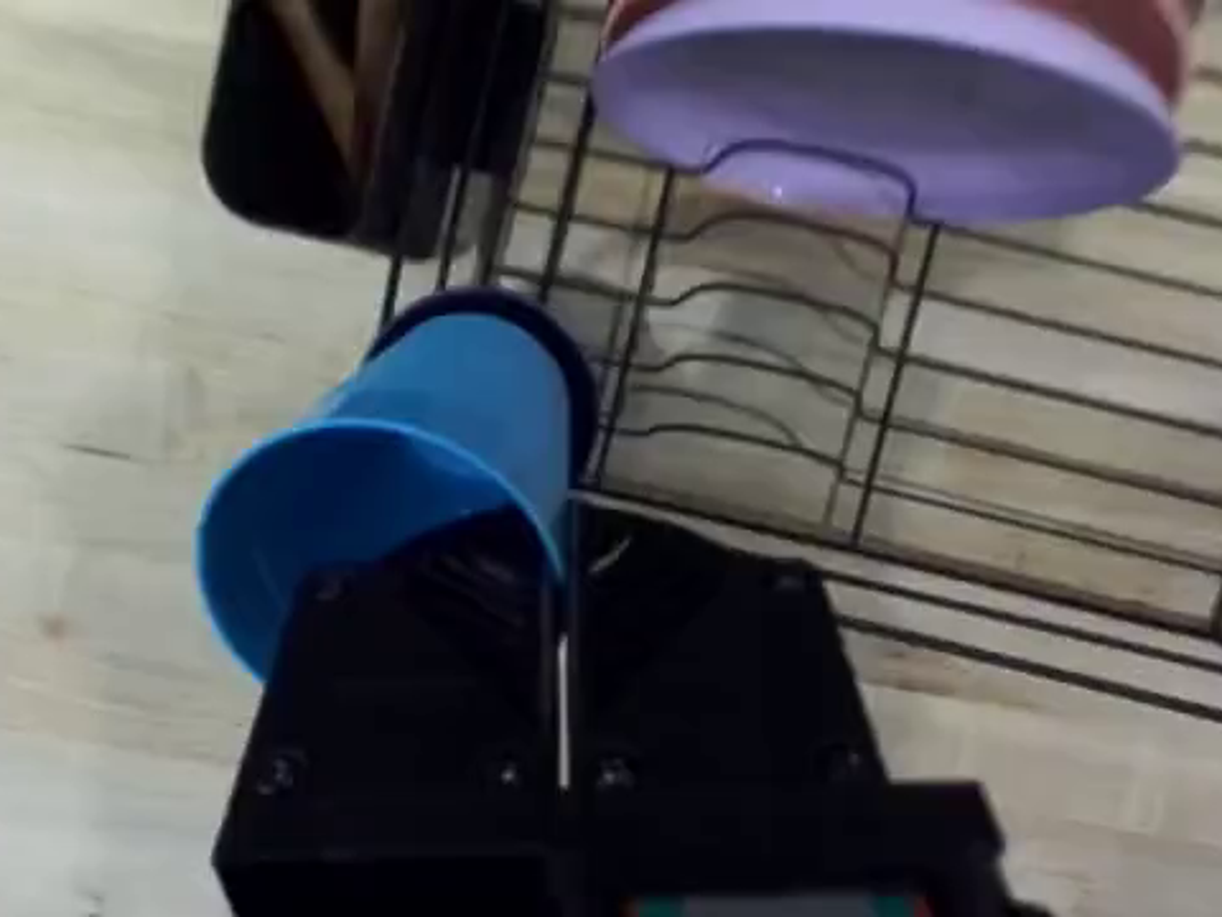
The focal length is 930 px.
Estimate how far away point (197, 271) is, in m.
0.410
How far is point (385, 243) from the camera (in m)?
0.303
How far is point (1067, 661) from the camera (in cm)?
40.6
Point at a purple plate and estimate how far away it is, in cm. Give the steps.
Location: (958, 90)
Endpoints: (599, 110), (1167, 110)
Size in the image = 1167 - 599 = 568 px
Actual size ≈ 17.2 cm
Distance = focal length × actual size / size in the image = 930 × 17.2 / 568 = 28.2 cm
